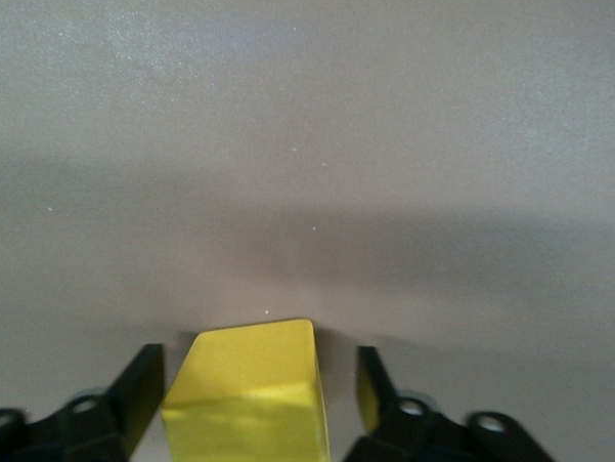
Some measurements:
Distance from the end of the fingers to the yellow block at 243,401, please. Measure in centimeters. 4.4 centimetres
